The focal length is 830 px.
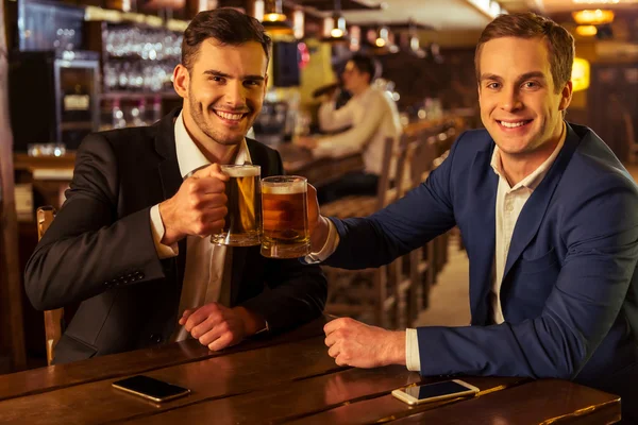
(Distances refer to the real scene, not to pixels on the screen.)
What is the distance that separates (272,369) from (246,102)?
0.73m

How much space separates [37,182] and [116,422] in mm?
3936

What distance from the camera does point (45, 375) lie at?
1678mm

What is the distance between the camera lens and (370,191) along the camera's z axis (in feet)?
19.6

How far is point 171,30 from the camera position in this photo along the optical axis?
8.50 meters

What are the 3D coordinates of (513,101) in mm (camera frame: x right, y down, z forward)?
(453, -259, 1948)

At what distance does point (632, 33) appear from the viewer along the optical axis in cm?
1778

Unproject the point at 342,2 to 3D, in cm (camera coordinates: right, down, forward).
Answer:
(24, -209, 833)

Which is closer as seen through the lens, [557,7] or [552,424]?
[552,424]

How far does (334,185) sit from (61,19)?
3002mm

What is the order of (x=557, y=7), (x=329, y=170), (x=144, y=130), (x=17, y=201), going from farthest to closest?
(x=557, y=7) > (x=329, y=170) > (x=17, y=201) > (x=144, y=130)

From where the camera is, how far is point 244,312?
6.54ft

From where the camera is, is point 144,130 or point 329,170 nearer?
point 144,130

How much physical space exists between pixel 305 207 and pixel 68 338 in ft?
2.43

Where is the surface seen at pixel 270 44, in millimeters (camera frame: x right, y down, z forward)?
(-129, -451, 2234)

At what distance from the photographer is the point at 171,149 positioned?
7.26ft

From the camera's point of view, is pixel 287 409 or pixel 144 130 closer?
pixel 287 409

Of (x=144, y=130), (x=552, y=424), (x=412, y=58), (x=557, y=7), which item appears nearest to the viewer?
(x=552, y=424)

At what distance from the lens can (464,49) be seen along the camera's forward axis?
19.8 m

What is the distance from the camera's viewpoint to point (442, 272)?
716cm

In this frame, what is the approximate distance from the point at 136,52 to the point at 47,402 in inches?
261

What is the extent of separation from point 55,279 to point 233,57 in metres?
0.69

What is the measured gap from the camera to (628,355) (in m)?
1.94
